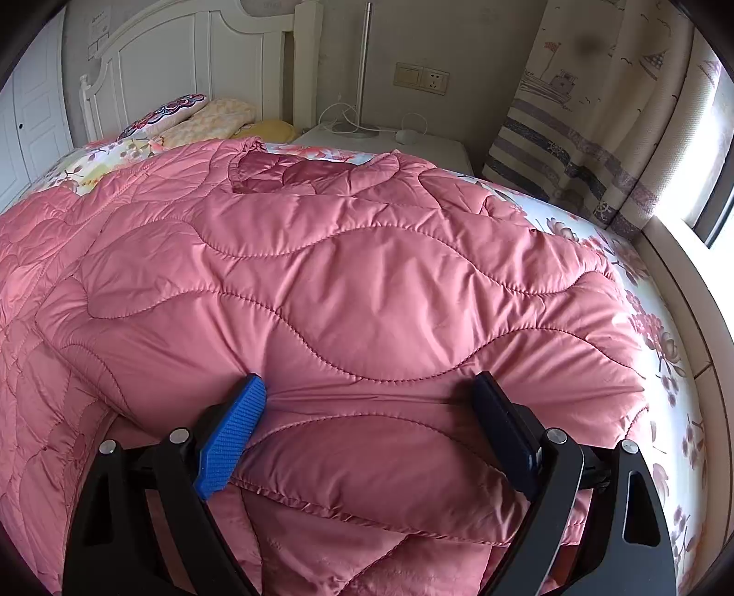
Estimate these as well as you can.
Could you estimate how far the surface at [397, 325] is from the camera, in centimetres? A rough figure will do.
12 cm
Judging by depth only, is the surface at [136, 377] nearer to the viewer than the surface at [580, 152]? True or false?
true
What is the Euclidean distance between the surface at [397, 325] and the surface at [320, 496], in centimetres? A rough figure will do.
7 cm
